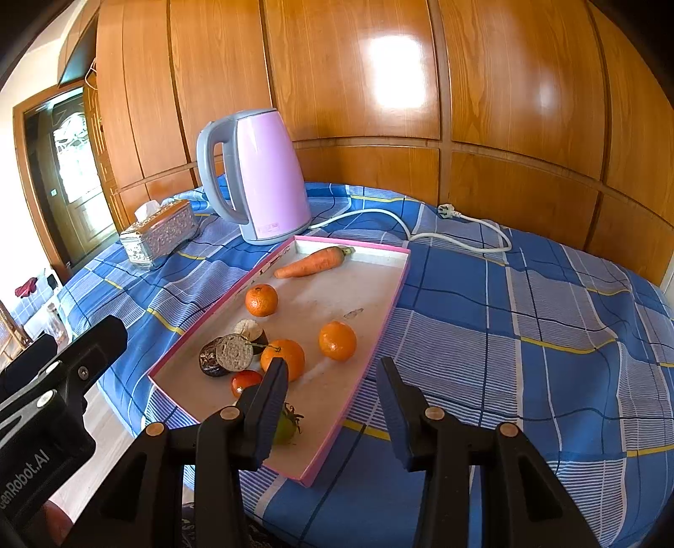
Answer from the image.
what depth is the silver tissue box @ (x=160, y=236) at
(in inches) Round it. Around 18 inches.
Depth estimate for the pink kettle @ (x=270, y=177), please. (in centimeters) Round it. Around 39 centimeters.
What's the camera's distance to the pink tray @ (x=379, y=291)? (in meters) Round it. Around 0.32 meters.
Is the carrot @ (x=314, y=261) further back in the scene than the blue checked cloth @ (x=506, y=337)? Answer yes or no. Yes.
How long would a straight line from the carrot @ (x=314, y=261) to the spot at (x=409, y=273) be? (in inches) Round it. Around 5 inches.
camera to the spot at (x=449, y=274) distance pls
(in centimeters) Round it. Around 34 centimeters.
